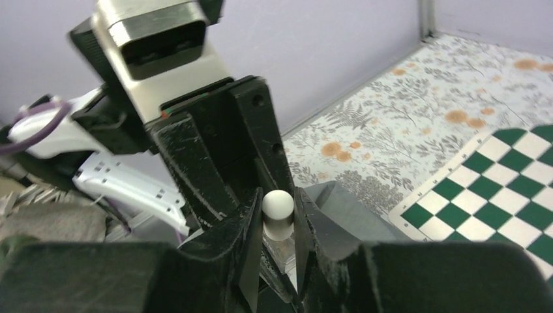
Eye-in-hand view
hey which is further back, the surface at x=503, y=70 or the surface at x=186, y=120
The surface at x=503, y=70.
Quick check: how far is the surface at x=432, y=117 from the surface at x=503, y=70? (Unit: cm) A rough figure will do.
20 cm.
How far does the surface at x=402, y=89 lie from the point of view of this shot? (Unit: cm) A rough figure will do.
69 cm.
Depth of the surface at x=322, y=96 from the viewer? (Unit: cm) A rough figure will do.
83 cm.
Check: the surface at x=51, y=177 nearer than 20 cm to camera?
Nope.
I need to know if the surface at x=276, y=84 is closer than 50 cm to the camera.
Nope.
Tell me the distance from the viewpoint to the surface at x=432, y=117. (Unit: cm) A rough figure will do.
60 cm.
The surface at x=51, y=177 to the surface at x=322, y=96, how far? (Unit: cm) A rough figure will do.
66 cm.
